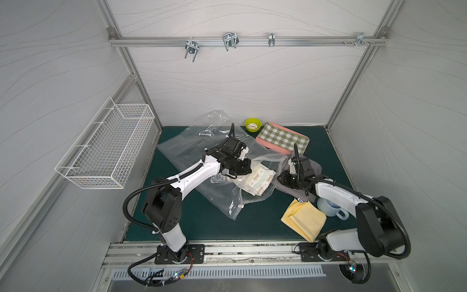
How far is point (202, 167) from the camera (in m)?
0.56
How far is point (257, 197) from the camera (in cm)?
90.4
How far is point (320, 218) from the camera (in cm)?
83.9
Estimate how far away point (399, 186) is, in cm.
73.3
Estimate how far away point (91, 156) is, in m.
0.65
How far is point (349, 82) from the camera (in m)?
1.01
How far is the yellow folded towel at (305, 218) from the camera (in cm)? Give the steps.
Opposite edges: (296, 231), (314, 204)
Physical size: about 16.0 cm
Size in the image = sqrt((314 - 296)^2 + (231 - 204)^2) = 32 px
Focal length: about 180 px
Depth = focal length * physical size / size in the image = 180 * 16.0 / 32 = 90.0 cm
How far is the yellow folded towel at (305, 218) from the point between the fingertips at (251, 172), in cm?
33.6
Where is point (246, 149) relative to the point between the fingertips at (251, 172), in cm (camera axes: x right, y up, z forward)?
-2.3, 11.0, -2.0
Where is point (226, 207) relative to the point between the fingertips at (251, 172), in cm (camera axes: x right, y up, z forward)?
-11.7, -16.2, -1.1
